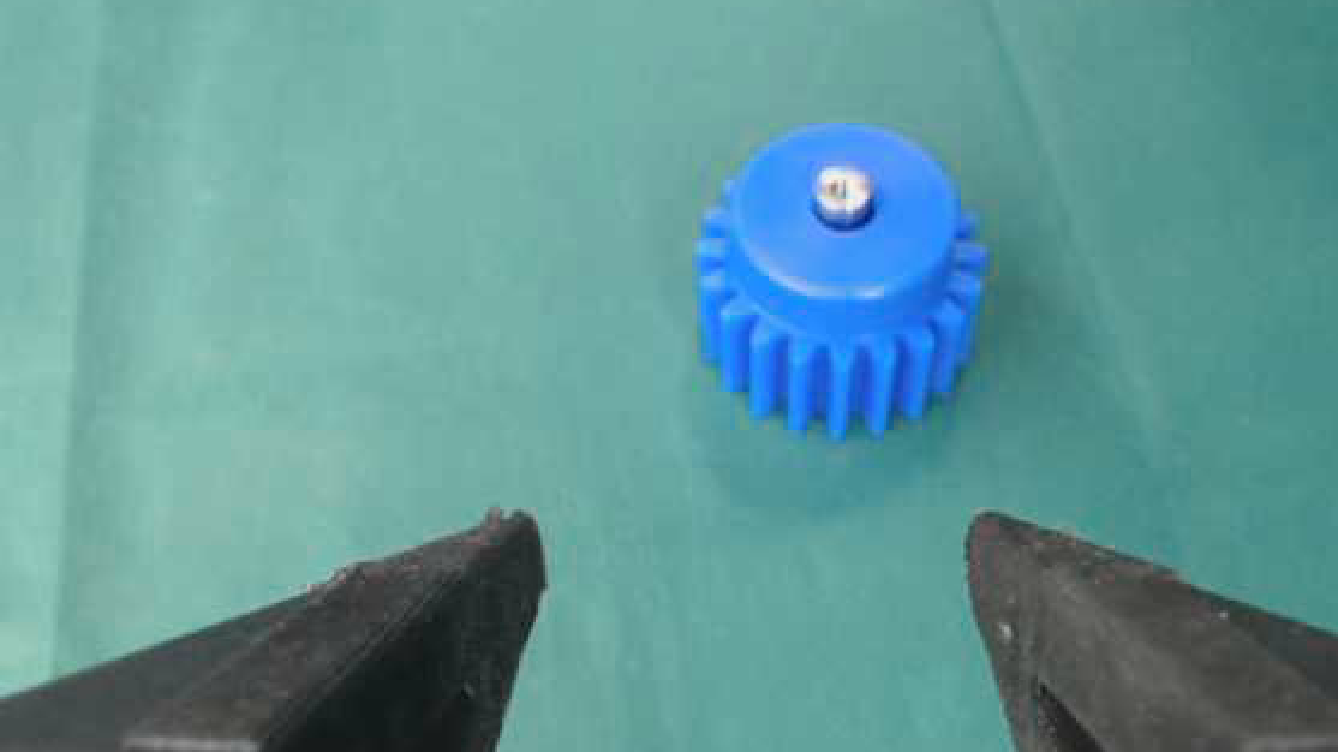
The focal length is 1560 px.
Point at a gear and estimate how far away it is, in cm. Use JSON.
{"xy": [841, 263], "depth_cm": 32.7}
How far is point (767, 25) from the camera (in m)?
0.423
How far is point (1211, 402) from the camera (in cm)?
36.3
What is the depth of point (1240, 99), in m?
0.412
